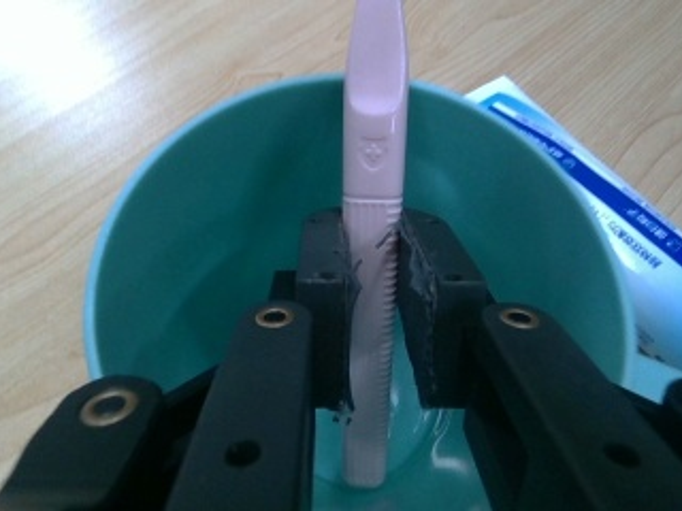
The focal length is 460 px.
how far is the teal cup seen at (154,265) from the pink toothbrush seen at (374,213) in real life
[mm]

roughly 46 mm

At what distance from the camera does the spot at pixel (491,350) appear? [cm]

roughly 7.1 cm

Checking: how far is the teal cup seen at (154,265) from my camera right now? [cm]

roughly 9.2 cm

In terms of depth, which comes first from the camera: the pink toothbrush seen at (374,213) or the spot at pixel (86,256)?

the pink toothbrush seen at (374,213)

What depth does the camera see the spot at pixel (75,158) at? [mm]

roughly 203 mm

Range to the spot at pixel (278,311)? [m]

roughly 0.078 m

